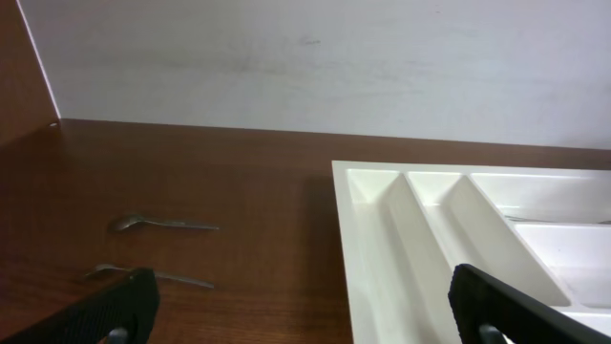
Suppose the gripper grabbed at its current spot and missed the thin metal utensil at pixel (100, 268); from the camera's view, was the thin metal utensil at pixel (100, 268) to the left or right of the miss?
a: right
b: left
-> b
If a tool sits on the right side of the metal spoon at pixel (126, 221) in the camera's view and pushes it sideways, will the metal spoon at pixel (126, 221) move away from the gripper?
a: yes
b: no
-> a
